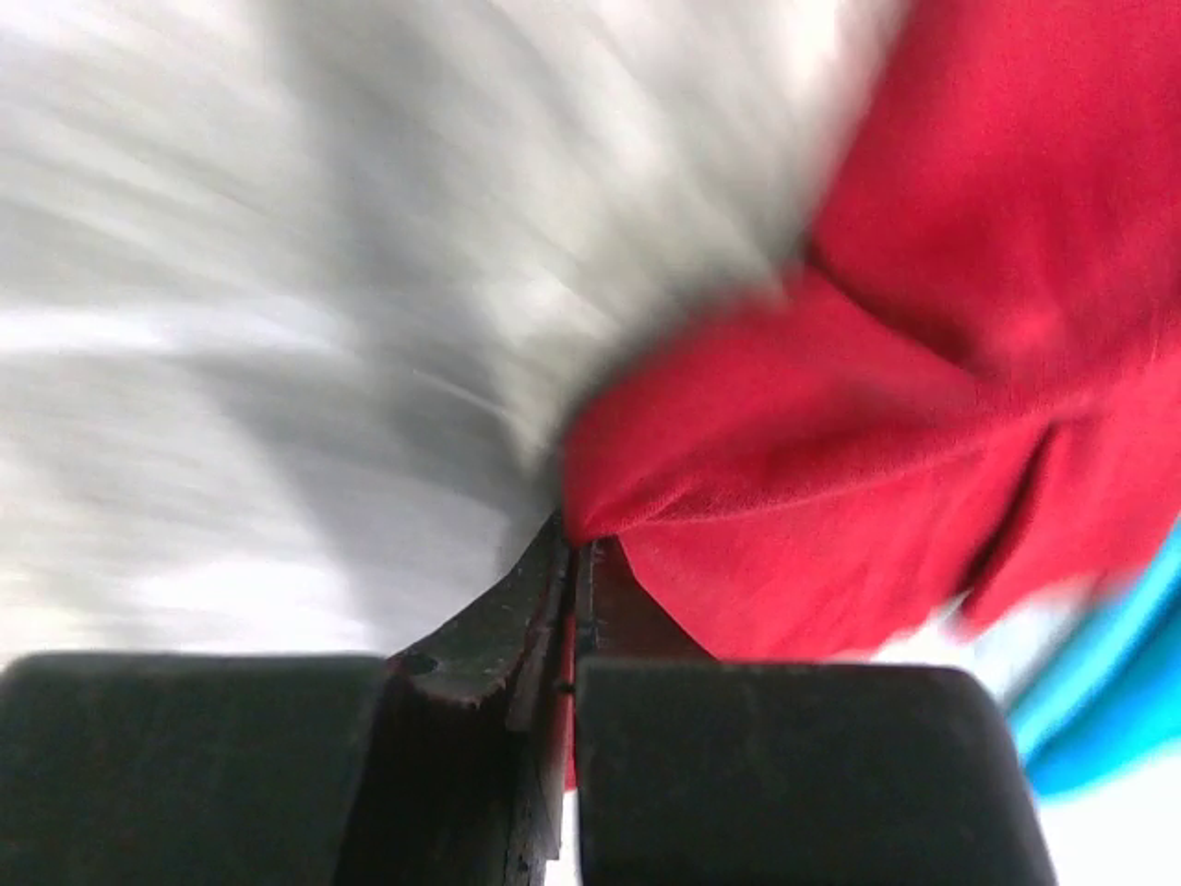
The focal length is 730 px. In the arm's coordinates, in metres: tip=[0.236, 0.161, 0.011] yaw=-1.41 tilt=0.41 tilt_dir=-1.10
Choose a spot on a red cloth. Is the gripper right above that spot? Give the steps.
Red cloth: pixel (949, 423)
Spot straight below the gripper: (574, 519)
Offset right in the image ~ 0.087 m
Offset up in the image ~ 0.006 m
Image right, in the arm's axes = (cos(yaw), sin(yaw)) = (cos(-1.41), sin(-1.41)) = (0.160, -0.987)
Image up, in the arm's axes = (-sin(yaw), cos(yaw)) = (0.987, 0.160)
Move = offset right * image right + offset up * image up = 0.087 * (0.160, -0.987) + 0.006 * (0.987, 0.160) = (0.020, -0.085) m
Goal = tip + move = (0.236, 0.161) + (0.020, -0.085) = (0.256, 0.076) m
Length of the move = sqrt(0.020**2 + (-0.085)**2) = 0.087 m
Lined up (within 0.02 m)? 0.087 >= 0.02, so no
